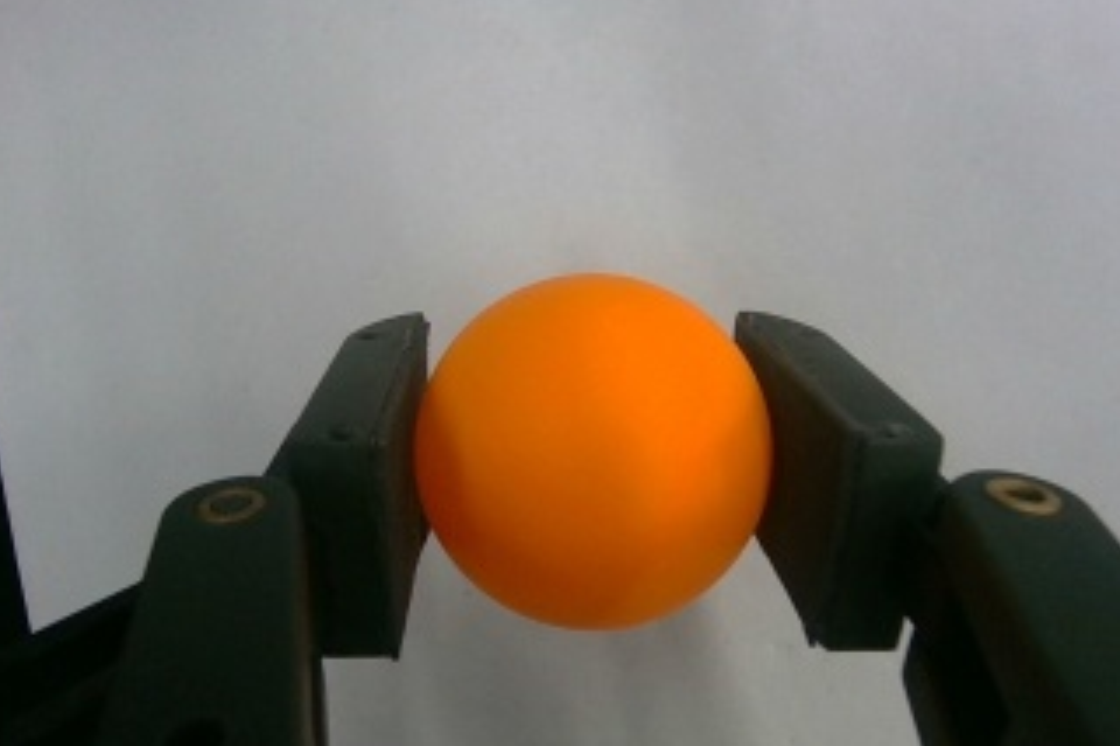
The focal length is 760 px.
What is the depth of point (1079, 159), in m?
0.150
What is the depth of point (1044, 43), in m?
0.154
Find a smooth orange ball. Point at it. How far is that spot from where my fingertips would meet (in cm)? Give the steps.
Where the fingertips would meet: at (587, 436), depth ~ 11.2 cm
Smooth orange ball: at (593, 429), depth ~ 8.4 cm
Ahead = object depth - fingertip depth = 8.4 - 11.2 = -2.8 cm
Right of the fingertips ~ -0.2 cm
Down from the fingertips ~ -0.2 cm
Straight-line distance = sqrt(ahead**2 + right**2 + down**2) = sqrt((-2.8)**2 + (-0.2)**2 + (-0.2)**2) = 2.8 cm
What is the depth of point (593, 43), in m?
0.158
